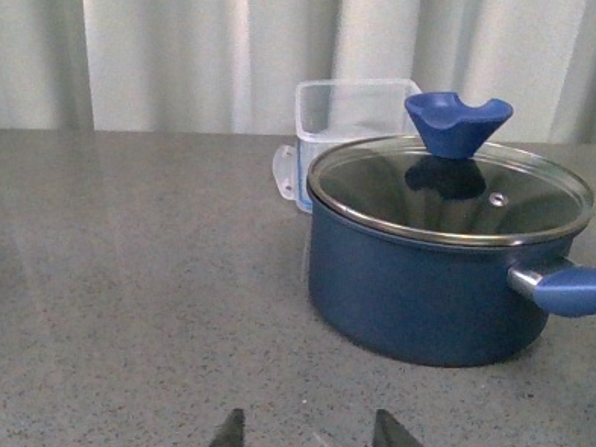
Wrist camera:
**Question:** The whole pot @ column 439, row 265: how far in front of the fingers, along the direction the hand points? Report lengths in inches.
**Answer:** approx. 8.2 inches

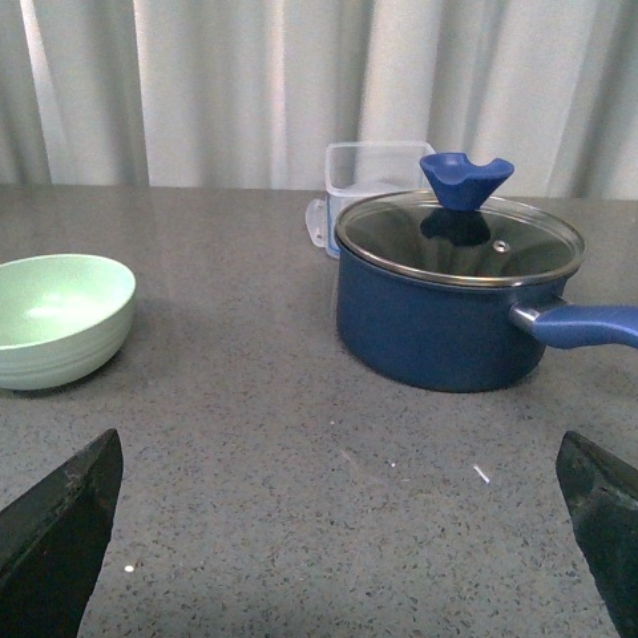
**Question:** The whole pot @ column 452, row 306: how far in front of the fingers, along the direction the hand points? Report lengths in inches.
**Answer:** approx. 8.3 inches

